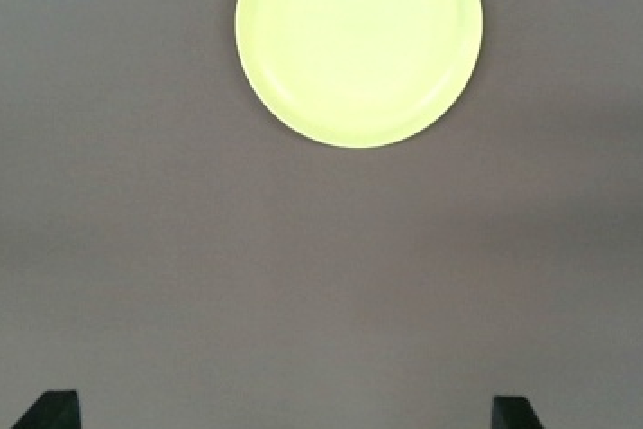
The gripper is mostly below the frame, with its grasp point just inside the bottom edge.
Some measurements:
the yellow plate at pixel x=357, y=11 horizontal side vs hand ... right
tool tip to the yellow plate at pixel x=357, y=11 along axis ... 382 mm
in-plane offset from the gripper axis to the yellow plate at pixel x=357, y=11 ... right: 28 mm, up: 128 mm
